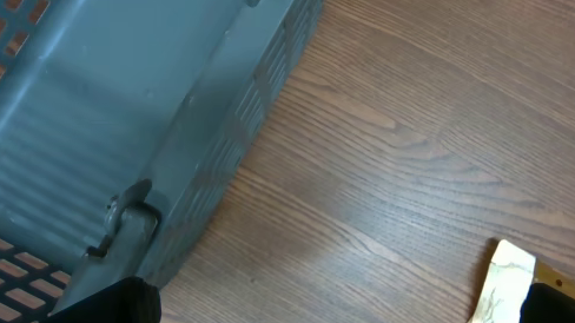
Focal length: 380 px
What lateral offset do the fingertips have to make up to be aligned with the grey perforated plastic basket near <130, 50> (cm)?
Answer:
21.3 to the left
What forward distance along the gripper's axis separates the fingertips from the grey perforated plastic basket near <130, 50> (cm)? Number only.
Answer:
33.3
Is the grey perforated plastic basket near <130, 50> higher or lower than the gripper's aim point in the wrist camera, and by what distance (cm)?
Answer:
0.6 up
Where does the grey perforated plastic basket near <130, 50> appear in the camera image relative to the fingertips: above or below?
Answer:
above
